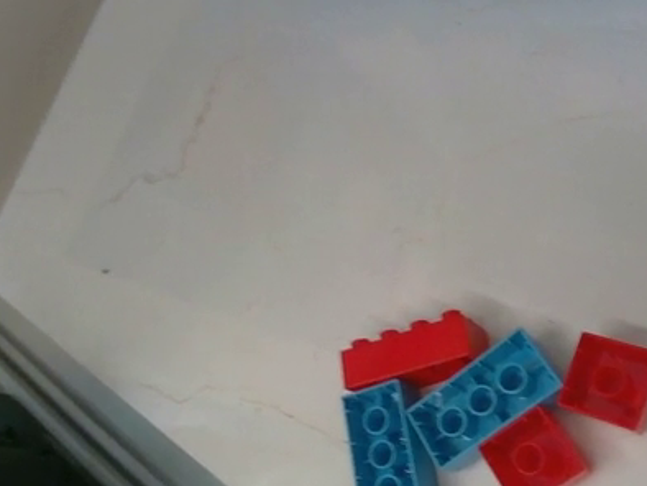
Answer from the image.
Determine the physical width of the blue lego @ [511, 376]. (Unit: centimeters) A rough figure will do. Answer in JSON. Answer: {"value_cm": 3}
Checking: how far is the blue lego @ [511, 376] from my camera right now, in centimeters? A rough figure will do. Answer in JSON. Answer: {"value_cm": 28}
